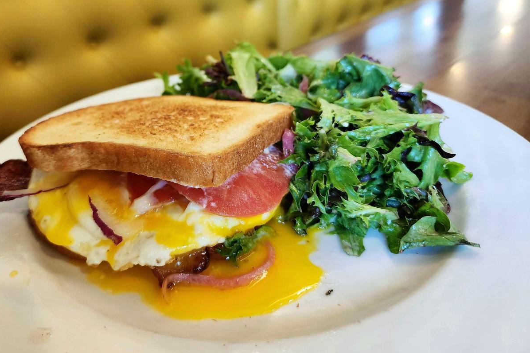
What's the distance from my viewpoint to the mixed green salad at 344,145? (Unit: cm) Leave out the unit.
23.3
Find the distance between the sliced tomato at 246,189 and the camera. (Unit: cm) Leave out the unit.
23.4
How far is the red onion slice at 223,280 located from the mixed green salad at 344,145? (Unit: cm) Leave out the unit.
7.7
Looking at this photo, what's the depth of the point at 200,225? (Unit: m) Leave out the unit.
0.222
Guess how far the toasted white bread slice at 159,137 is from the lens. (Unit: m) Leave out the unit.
0.236
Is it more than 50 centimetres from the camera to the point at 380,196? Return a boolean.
false
